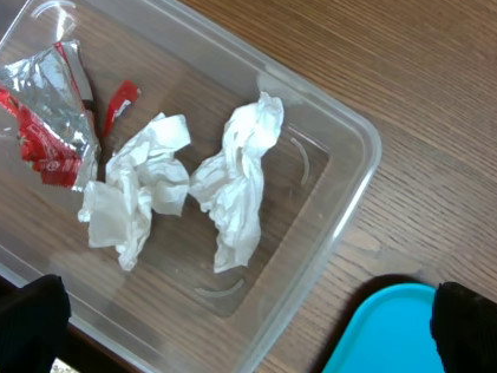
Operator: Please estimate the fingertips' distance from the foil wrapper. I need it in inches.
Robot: 11.5 in.
